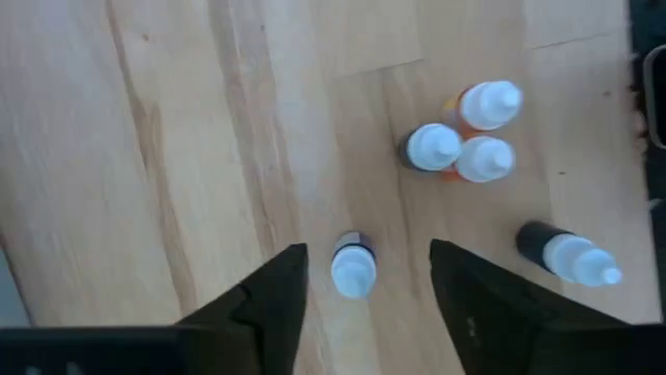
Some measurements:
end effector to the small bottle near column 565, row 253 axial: 14 millimeters.
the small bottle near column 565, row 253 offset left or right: 77 millimeters to the right.
